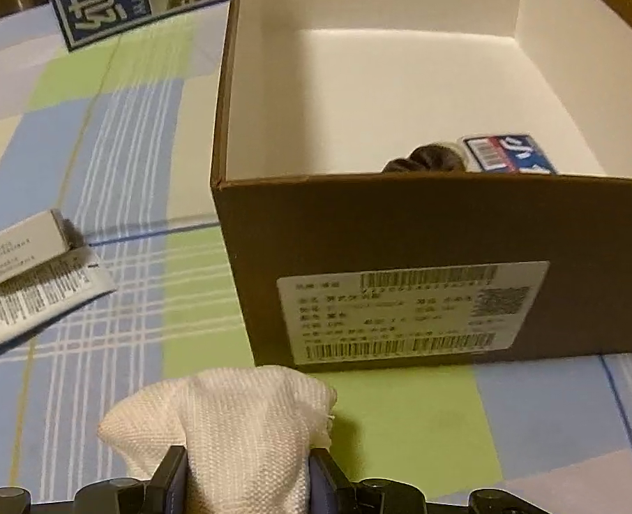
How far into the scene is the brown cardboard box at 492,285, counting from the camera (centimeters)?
about 19.2 cm
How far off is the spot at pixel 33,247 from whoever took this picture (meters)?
about 0.263 m
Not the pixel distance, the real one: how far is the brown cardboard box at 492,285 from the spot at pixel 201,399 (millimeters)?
about 117 mm
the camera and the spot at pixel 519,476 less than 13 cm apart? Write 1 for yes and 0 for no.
0
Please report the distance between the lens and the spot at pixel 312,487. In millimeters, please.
about 117 mm
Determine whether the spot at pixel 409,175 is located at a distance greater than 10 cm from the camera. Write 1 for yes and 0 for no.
1
